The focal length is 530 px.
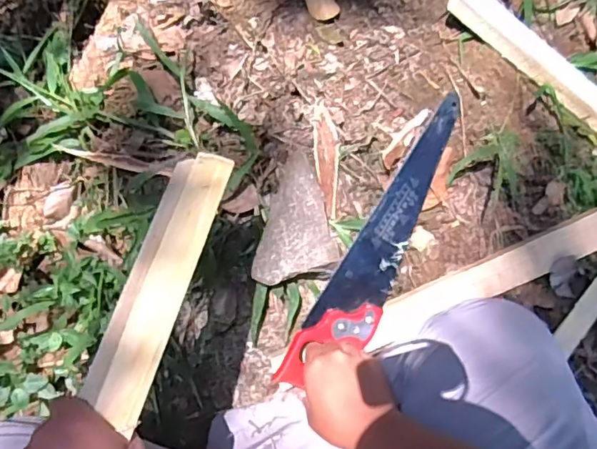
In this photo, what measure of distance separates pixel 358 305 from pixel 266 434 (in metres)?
0.205

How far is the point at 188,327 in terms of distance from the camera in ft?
2.459

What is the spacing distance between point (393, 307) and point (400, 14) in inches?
17.43

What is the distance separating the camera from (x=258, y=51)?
0.787 m

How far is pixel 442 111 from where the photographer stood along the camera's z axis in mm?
772

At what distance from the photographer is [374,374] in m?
0.585

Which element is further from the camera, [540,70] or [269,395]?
[540,70]

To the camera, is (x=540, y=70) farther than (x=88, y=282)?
Yes

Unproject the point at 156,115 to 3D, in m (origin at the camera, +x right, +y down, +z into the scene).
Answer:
(-0.202, -0.155, 0.756)

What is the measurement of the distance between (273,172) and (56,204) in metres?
0.350

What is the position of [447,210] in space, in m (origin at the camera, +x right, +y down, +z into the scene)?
(0.215, -0.020, 0.770)

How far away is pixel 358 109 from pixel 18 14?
86.0 cm

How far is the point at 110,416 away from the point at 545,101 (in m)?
0.765

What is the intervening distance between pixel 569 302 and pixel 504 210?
0.163 meters

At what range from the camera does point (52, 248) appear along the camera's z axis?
0.811 m

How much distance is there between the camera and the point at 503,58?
80.5cm

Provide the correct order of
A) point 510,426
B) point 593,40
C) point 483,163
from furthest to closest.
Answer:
1. point 593,40
2. point 483,163
3. point 510,426

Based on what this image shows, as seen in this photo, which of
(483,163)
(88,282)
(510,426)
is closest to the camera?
(510,426)

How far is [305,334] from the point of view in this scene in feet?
2.161

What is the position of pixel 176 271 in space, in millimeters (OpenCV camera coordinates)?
(-112, 43, 488)

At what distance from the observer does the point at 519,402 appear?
1.696 feet

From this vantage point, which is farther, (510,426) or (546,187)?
(546,187)

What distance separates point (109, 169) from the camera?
77.1 centimetres
